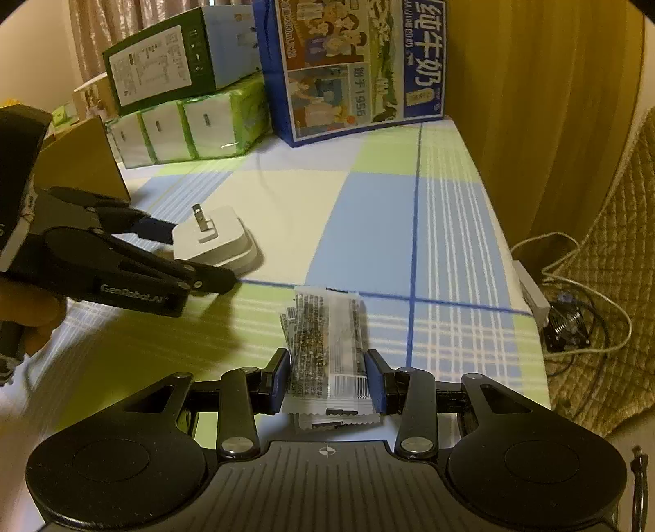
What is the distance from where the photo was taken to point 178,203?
1.032 ft

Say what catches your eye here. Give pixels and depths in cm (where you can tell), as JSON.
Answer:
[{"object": "clear packets", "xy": [328, 348]}, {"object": "blue milk carton", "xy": [356, 66], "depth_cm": 33.6}]

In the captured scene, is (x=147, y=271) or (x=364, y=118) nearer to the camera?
(x=147, y=271)

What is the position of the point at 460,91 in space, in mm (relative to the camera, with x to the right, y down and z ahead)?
(245, -352, 442)

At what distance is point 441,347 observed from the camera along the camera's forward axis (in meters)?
0.173

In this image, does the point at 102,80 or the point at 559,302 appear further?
the point at 559,302

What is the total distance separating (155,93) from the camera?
1.067 feet

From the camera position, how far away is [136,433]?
5.3cm

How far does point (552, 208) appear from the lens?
1.866ft

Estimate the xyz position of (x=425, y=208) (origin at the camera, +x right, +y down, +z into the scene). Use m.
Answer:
(0.091, -0.068, 0.268)

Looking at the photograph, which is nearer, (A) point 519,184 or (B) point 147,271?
(B) point 147,271

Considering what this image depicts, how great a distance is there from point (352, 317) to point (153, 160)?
44.2cm

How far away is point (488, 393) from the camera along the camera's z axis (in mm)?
77

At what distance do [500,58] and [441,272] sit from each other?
483mm

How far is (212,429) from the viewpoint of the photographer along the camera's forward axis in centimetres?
14.1

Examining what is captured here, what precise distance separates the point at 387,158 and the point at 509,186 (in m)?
0.394

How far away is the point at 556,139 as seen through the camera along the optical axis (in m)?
0.451

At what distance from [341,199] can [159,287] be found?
0.195 meters
